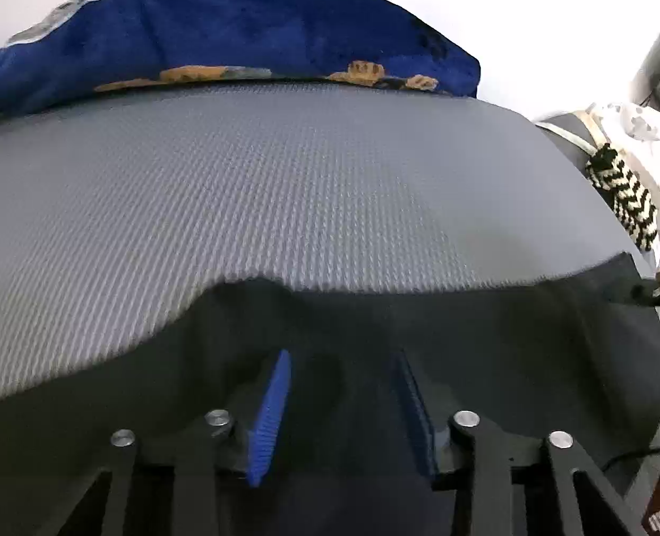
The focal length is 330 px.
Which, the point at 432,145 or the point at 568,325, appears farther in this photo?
the point at 432,145

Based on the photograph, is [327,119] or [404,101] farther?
[404,101]

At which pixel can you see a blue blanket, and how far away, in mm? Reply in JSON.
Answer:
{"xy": [259, 34], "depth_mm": 236}

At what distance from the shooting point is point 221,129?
0.231 m

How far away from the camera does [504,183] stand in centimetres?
31.0

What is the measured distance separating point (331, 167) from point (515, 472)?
221mm

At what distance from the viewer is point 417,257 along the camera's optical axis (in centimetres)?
20.6

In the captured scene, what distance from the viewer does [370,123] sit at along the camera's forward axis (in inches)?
11.58

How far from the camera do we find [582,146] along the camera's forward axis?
0.605 m

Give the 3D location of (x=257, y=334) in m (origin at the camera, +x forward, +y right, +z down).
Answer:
(0.132, -0.030, 0.027)

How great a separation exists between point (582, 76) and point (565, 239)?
27.15 inches

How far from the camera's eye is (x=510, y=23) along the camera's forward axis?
406mm

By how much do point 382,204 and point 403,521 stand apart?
0.196 m

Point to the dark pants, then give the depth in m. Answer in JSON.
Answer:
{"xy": [498, 336], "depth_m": 0.182}

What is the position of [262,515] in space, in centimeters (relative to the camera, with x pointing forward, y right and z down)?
(9.6, -2.6, 9.4)

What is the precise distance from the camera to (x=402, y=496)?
11.3 cm

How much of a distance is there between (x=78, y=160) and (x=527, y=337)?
0.342 meters

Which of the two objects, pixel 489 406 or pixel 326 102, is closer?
pixel 489 406

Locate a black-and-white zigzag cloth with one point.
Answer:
[626,198]

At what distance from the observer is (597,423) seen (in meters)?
0.159
